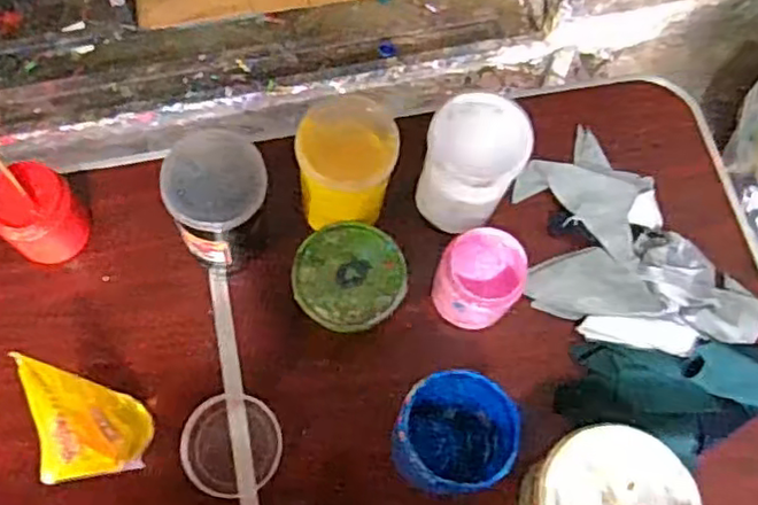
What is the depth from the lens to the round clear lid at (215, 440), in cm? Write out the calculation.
Opposite edges: (223, 394), (223, 500)
True span across the view ≈ 10.8 cm
Span in the image = 500 - 394 = 106 px
Focal length ≈ 730 px
Depth = focal length * true span / span in the image = 730 * 10.8 / 106 = 74.4 cm
